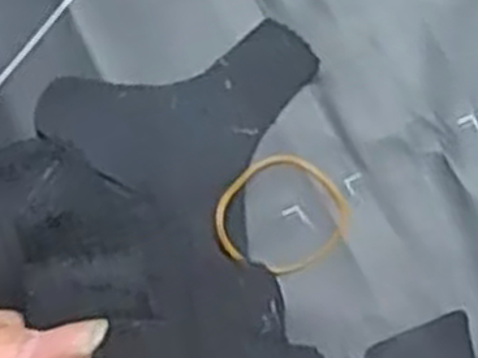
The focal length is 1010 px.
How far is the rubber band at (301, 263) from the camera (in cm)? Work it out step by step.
Edges: (213, 216), (347, 215)
Physical size ≈ 4.6 cm
Apparent size = √((347 − 213)² + (216 − 215)²) = 134 px
Depth = focal length × physical size ÷ apparent size = 1010 × 4.6 ÷ 134 = 34.7 cm
